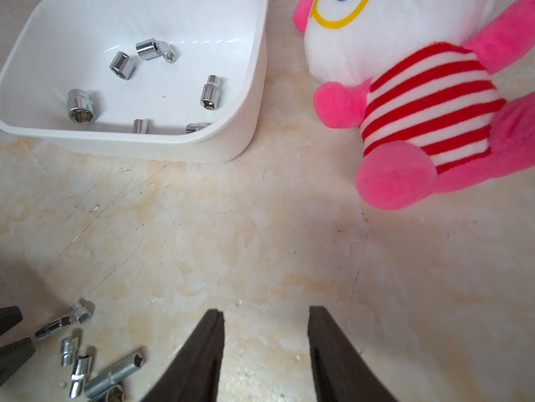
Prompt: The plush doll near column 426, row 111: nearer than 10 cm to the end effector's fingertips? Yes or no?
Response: no

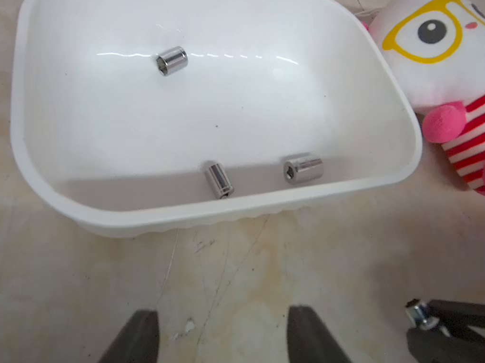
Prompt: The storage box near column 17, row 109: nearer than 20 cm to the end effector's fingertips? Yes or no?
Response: yes

